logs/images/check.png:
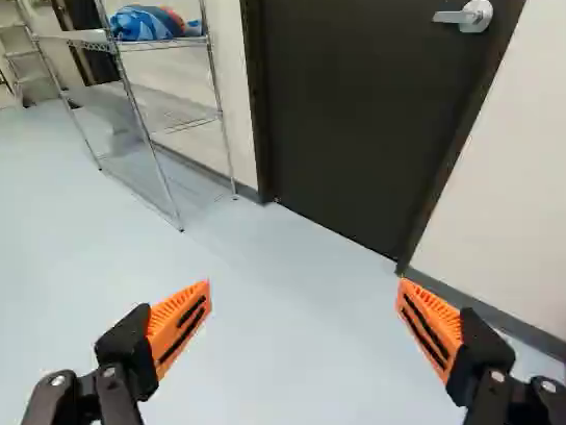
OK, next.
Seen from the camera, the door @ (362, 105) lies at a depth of 96.9 centimeters.
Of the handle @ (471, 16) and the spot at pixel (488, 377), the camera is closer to the spot at pixel (488, 377).
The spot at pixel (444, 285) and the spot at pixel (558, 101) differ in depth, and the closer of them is the spot at pixel (558, 101).
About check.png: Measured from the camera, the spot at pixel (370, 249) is 125.5 centimeters away.
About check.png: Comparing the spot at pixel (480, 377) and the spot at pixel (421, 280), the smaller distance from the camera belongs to the spot at pixel (480, 377).
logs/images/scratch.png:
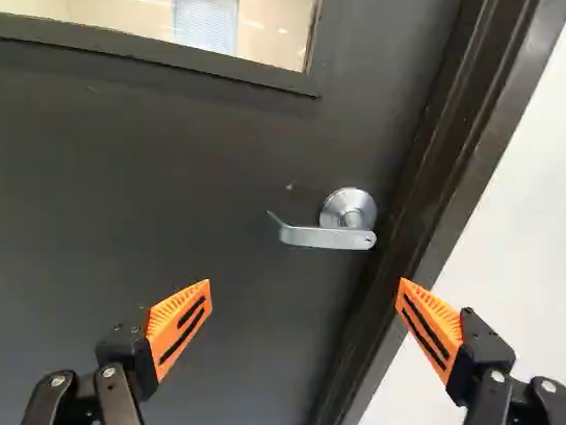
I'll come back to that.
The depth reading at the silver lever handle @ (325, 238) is 28.7 centimeters.
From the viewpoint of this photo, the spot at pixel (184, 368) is 42.2 centimeters away.
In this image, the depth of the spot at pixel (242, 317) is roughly 39.6 centimeters.
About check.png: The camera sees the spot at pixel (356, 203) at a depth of 118.5 centimeters.
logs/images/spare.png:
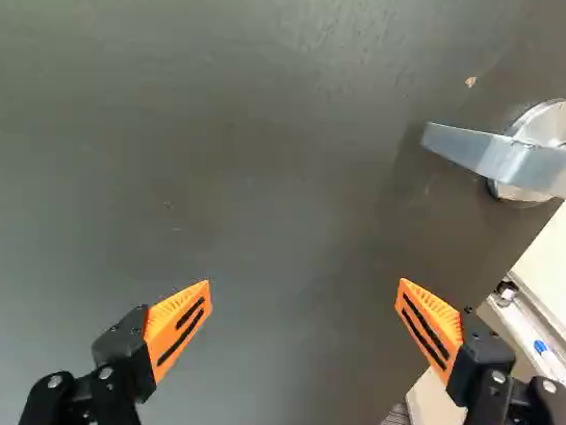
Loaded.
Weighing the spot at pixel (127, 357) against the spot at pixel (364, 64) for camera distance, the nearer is the spot at pixel (127, 357).
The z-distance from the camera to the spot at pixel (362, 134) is 21.7 centimeters.
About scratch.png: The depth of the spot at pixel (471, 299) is 33.5 centimeters.
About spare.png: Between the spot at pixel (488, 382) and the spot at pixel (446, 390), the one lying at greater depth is the spot at pixel (446, 390).
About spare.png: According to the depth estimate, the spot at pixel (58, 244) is 22.9 centimeters from the camera.
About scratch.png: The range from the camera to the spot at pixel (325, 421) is 47.6 centimeters.
